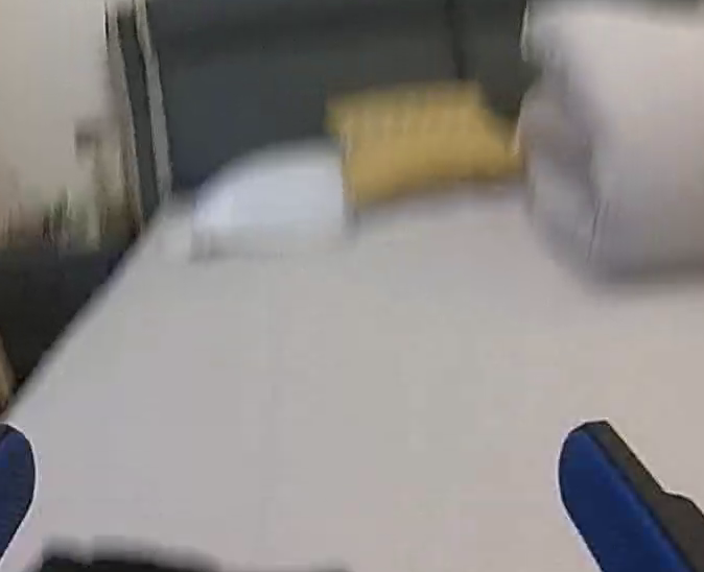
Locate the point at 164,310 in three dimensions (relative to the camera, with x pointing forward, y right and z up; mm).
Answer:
(1034, -310, -43)

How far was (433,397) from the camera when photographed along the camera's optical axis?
0.702 meters

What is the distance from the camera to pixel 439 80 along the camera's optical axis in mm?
1752

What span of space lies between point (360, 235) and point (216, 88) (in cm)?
75.2

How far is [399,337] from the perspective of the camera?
33.35 inches

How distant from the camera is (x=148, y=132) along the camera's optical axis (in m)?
1.765

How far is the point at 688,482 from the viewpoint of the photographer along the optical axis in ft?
1.612

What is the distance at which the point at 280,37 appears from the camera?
1.698m

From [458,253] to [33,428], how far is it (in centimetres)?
74.5

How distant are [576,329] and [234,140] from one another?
1246 mm

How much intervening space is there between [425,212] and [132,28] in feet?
3.396

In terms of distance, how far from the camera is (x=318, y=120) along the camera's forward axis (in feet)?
5.778

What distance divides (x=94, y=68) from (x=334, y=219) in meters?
1.086

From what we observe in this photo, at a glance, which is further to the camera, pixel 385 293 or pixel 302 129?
pixel 302 129

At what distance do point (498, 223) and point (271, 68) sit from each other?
2.798 feet

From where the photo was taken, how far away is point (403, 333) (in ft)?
2.823

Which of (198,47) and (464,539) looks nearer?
(464,539)

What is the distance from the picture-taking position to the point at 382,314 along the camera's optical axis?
0.923 m

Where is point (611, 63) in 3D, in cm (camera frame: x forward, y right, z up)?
(87.6, 40.0, 32.8)

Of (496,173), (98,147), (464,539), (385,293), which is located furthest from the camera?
(98,147)

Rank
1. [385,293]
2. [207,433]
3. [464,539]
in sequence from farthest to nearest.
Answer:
[385,293] → [207,433] → [464,539]

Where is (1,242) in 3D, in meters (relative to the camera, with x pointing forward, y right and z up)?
(1.825, -1.112, 0.123)

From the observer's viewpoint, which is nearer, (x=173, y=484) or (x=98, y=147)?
(x=173, y=484)
